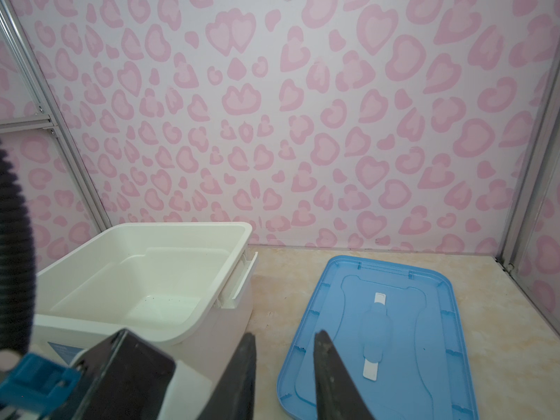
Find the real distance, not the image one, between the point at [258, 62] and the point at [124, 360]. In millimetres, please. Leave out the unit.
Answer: 576
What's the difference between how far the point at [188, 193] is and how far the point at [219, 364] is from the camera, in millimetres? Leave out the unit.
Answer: 381
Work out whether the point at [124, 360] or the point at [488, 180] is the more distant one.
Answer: point at [488, 180]
